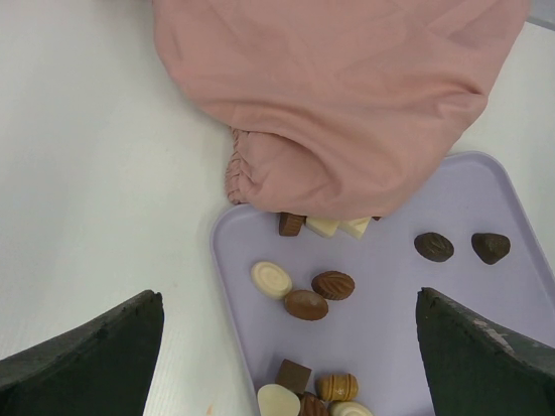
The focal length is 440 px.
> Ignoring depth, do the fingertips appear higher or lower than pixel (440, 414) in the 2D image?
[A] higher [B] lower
[A] higher
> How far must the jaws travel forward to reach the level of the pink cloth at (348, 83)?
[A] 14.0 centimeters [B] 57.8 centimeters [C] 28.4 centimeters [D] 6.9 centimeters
[C] 28.4 centimeters
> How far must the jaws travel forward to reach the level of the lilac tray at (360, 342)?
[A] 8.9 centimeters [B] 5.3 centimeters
[A] 8.9 centimeters
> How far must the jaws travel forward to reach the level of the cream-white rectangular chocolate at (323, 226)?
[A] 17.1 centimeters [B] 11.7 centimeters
[A] 17.1 centimeters
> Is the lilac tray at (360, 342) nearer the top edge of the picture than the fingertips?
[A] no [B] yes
[A] no
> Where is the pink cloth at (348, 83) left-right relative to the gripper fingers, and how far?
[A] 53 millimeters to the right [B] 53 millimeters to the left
[A] 53 millimeters to the right
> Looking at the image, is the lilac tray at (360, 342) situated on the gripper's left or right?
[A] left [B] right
[B] right
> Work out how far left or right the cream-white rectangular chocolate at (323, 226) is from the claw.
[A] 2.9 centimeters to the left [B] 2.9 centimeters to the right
[B] 2.9 centimeters to the right
